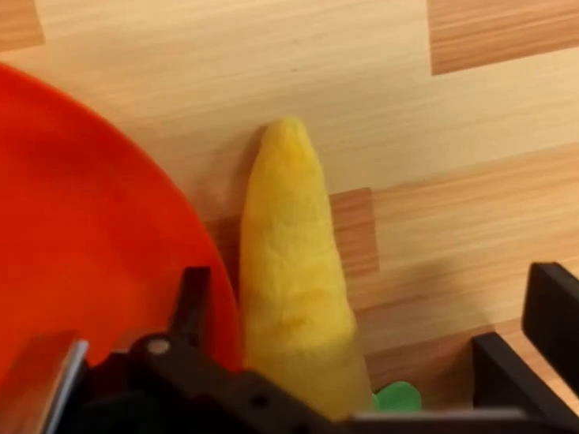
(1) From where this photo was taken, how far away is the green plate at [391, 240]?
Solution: No green plate in view, so I can't say.
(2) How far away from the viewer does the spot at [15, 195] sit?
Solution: 18 cm
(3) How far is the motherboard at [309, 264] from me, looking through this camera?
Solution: I don't see any motherboard in this image.
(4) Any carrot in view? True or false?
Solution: true
